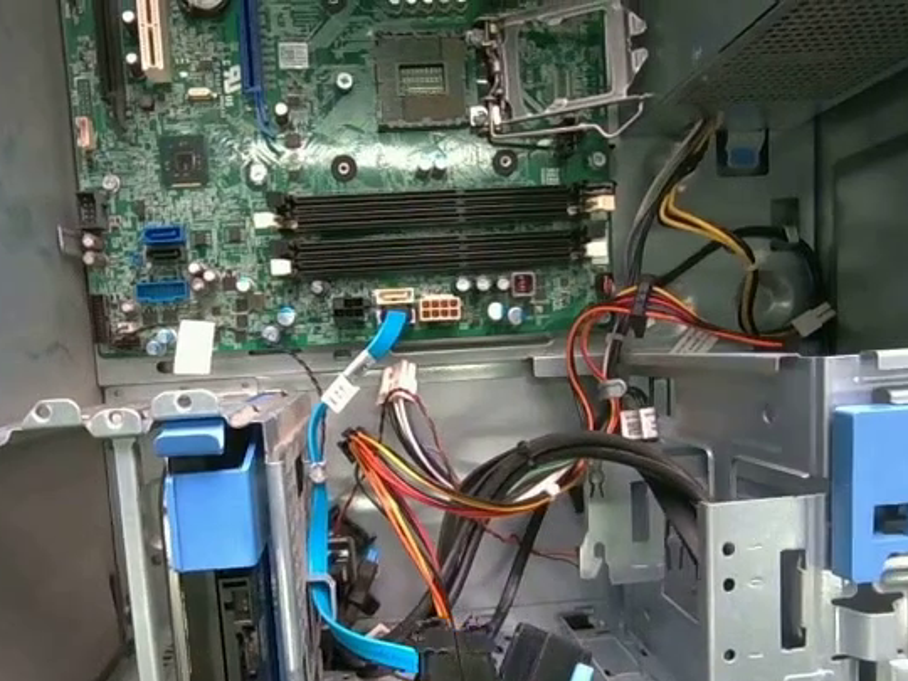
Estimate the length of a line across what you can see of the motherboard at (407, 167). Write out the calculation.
Actual size ≈ 24.8 cm
Edge pixels: (79, 179), (608, 161)
Size in the image = √((608 - 79)² + (179 - 161)²) = 529 px
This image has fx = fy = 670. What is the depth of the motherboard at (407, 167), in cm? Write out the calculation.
Distance from the camera = focal length × actual size / size in the image = 670 × 24.8 / 529 = 31.4 cm
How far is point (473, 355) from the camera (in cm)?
33.1
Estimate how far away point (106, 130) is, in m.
0.304
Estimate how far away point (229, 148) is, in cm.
30.7
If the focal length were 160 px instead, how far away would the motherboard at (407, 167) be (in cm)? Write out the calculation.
Distance from the camera = focal length × actual size / size in the image = 160 × 24.8 / 529 = 7.5 cm
